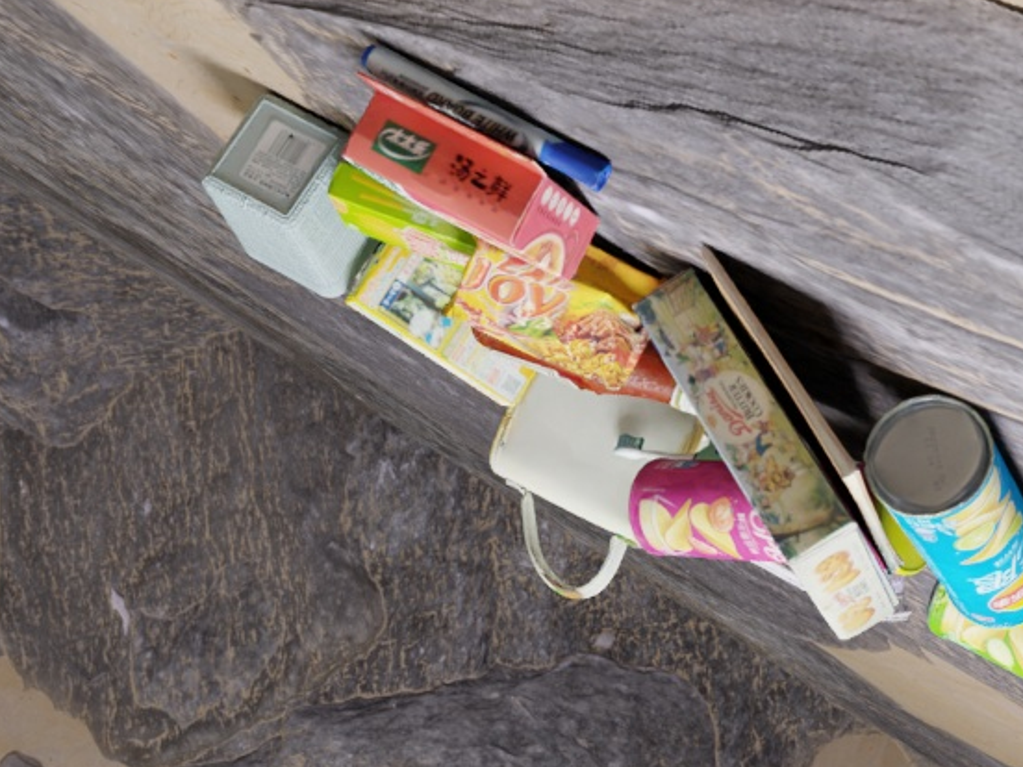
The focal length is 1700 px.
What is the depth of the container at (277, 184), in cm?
115.6
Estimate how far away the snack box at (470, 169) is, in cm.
91.8
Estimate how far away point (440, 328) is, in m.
1.182
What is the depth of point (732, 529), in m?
1.096
